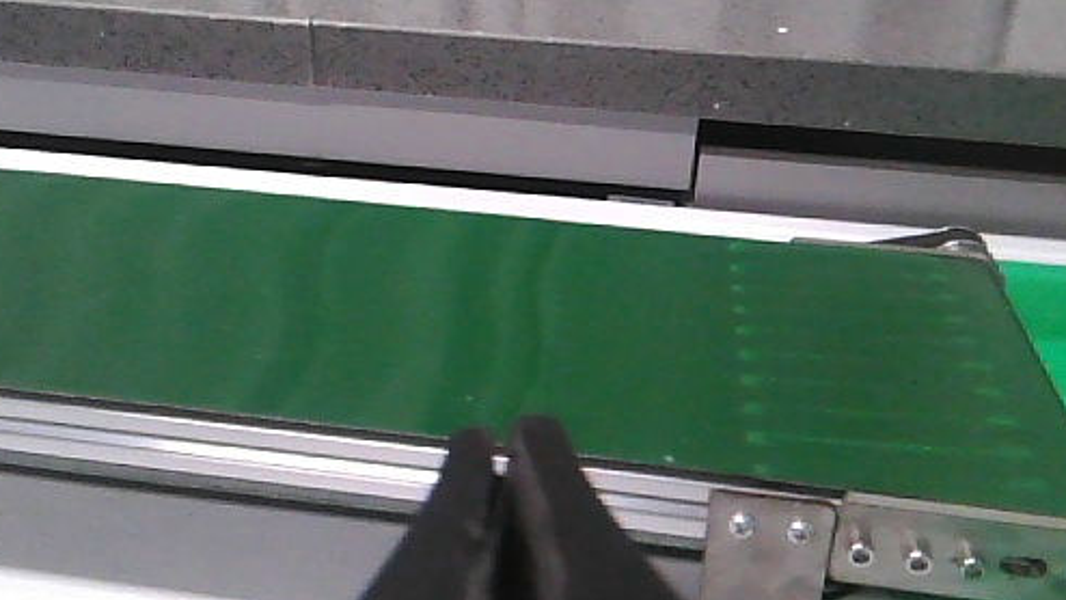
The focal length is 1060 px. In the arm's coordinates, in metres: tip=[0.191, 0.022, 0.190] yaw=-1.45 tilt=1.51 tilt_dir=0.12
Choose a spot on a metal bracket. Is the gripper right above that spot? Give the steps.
Metal bracket: pixel (769, 540)
Going straight down, the gripper lands: below the picture
Gap right in the picture ≈ 0.076 m
Gap up in the picture ≈ 0.139 m
Picture right, in the arm's axes = (cos(yaw), sin(yaw)) = (cos(-1.45), sin(-1.45)) = (0.121, -0.993)
Picture up, in the arm's axes = (-sin(yaw), cos(yaw)) = (0.993, 0.121)
Move = gap right × picture right + gap up × picture up = 0.076 × (0.121, -0.993) + 0.139 × (0.993, 0.121) = (0.147, -0.059) m
New position = tip + move = (0.191, 0.022) + (0.147, -0.059) = (0.338, -0.037) m
Length of the move = √(0.147² + (-0.059)²) = 0.158 m
Lined up (within 0.02 m)? 0.158 ≥ 0.02, so no
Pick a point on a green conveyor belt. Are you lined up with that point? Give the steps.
Green conveyor belt: pixel (831, 367)
Going straight down, the gripper lands: below the picture
Gap right in the picture ≈ 0.108 m
Gap up in the picture ≈ 0.200 m
Picture right, in the arm's axes = (cos(yaw), sin(yaw)) = (cos(-1.45), sin(-1.45)) = (0.121, -0.993)
Picture up, in the arm's axes = (-sin(yaw), cos(yaw)) = (0.993, 0.121)
Move = gap right × picture right + gap up × picture up = 0.108 × (0.121, -0.993) + 0.200 × (0.993, 0.121) = (0.212, -0.083) m
New position = tip + move = (0.191, 0.022) + (0.212, -0.083) = (0.403, -0.061) m
Length of the move = √(0.212² + (-0.083)²) = 0.228 m
Lined up (within 0.02 m)? 0.228 ≥ 0.02, so no
